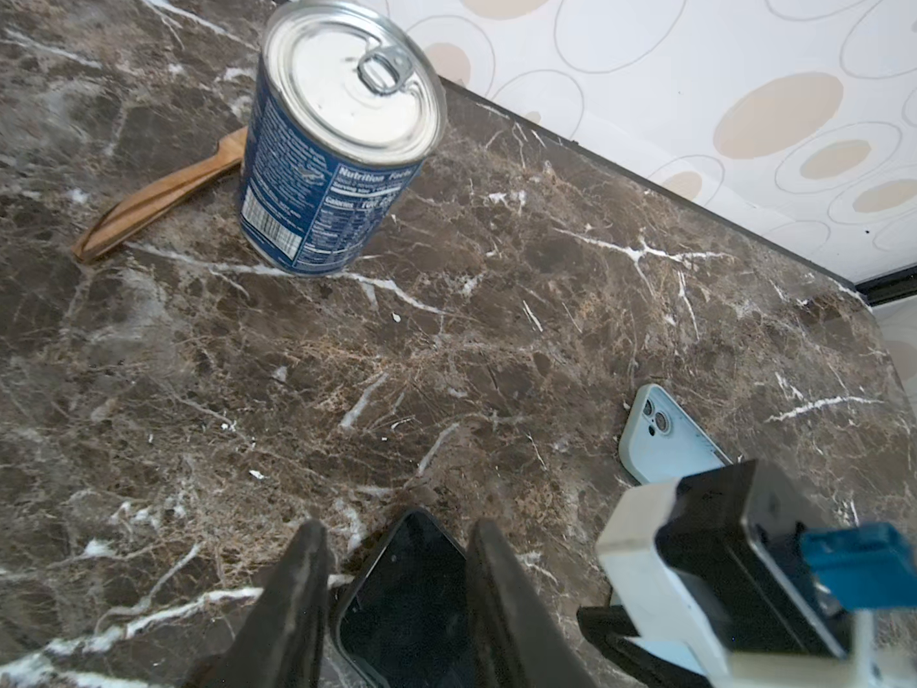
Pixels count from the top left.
Q1. the move, not forward, that aims the claw at the can? Measure in centimetres. Return JSON. Positive means right and down.
A1. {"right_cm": -1.8, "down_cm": -7.1}

Q2. How far are the gripper fingertips from the wooden handle? Measure in centimetres. Return JSON.
A2. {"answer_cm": 22.1}

Q3. What left-right and up-down translation of the end effector aligns it with the phone at pixel (399, 627), leaving depth alone? Measure in centimetres. Return JSON. Use signs: + is right and down.
A3. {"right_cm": 0.3, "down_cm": 14.9}

Q4. Would the can remain out ahead of the end effector after it moves 7 centimeters forward? Return JSON.
A4. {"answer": true}

Q5. What's the approach distance from the fingertips to the phone at pixel (399, 627)? Measure in centimetres. Return JSON.
A5. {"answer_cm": 6.5}

